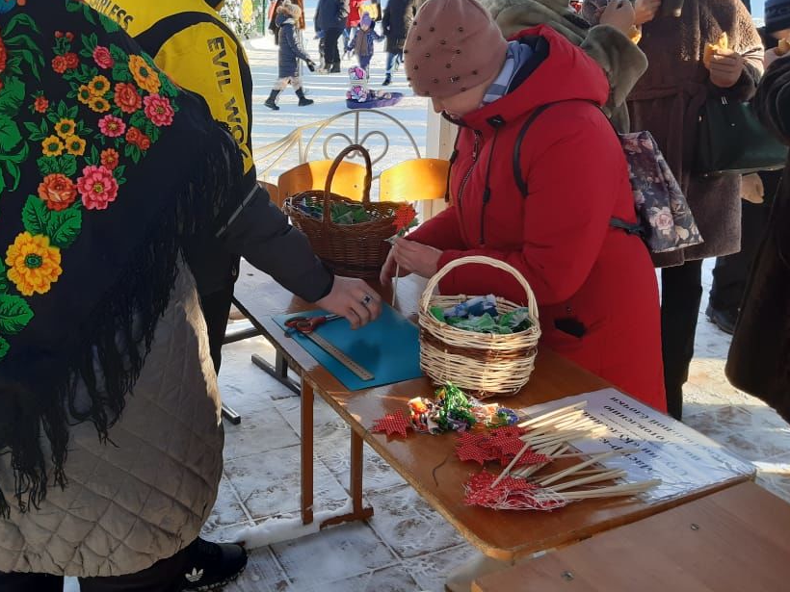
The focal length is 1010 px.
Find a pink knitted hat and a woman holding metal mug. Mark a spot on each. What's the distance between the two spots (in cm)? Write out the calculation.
Pink knitted hat: pixel (452, 46), depth ≈ 216.3 cm
Woman holding metal mug: pixel (682, 84), depth ≈ 315.8 cm
Difference in the image plane ≈ 88.2 cm
Depth difference = 315.8 - 216.3 = 99.5 cm
Distance = sqrt(difference in the image plane^2 + depth difference^2) = sqrt(88.2^2 + 99.5^2) = 133.0 cm
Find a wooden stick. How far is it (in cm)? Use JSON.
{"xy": [610, 490], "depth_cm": 165.3}
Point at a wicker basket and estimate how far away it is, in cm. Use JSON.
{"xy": [477, 348], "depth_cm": 188.4}
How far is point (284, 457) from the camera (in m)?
3.32
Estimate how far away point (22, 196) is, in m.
1.52
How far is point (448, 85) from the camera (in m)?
2.19
